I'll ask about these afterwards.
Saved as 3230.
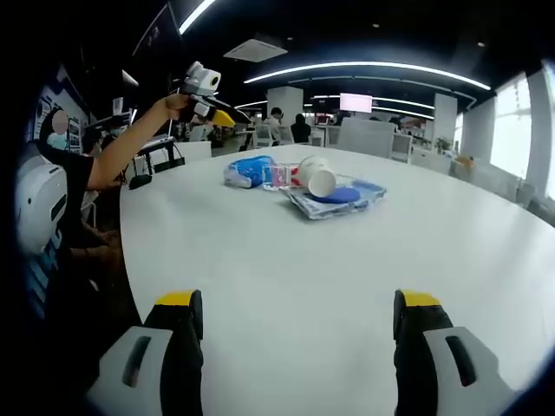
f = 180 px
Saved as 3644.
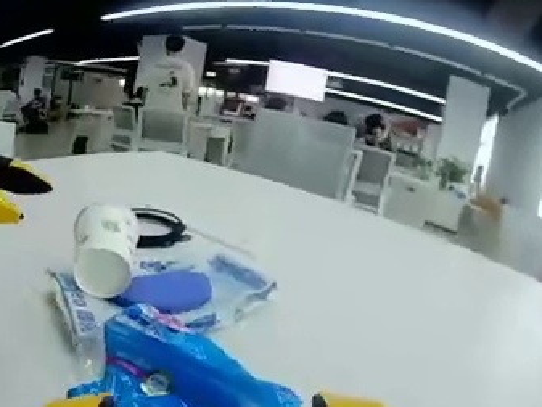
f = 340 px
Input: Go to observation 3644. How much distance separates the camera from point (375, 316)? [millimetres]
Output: 394 mm
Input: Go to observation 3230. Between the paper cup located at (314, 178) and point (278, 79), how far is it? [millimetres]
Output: 6003 mm
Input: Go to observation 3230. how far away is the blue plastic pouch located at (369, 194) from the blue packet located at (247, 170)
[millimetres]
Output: 293 mm
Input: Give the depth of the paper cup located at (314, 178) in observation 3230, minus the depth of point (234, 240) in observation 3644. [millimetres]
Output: -205 mm
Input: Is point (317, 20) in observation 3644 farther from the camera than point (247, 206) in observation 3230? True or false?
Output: true
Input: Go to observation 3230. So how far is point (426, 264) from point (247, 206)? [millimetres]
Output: 319 mm
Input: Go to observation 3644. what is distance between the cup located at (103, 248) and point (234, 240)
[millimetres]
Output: 280 mm
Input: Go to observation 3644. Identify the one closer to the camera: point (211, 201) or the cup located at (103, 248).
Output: the cup located at (103, 248)
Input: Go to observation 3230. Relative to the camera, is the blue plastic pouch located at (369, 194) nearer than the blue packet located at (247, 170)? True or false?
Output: true
